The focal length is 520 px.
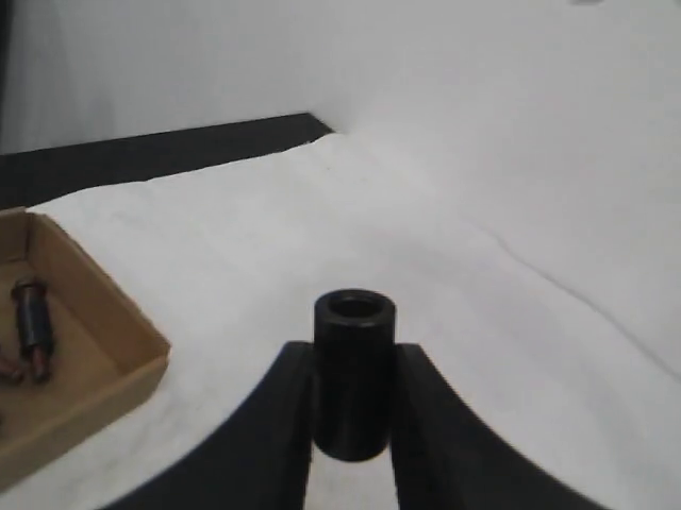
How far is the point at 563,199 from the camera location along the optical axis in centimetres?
66.5

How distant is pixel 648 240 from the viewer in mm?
628

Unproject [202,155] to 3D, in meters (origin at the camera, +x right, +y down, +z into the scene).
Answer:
(-0.154, -0.085, 0.584)

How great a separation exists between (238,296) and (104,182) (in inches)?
6.55

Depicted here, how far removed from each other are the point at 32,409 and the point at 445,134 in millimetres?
576

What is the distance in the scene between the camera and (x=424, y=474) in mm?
80

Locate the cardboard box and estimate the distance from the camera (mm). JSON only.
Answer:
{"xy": [106, 398], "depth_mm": 297}

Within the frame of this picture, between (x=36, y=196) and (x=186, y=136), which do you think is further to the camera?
(x=186, y=136)

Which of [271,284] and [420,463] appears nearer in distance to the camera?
[420,463]

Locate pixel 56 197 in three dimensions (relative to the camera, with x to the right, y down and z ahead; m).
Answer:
(-0.234, -0.029, 0.436)

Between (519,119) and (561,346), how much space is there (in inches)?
11.00

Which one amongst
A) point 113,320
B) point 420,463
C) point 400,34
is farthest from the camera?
point 400,34

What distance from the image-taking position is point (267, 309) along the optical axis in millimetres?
441

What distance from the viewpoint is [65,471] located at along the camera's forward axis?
282 mm

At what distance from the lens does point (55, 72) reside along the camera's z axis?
1156 mm

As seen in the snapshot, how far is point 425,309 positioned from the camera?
0.540 metres

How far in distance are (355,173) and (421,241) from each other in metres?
0.138

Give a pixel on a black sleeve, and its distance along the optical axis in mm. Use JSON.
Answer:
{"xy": [354, 340], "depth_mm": 104}

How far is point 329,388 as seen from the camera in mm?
109
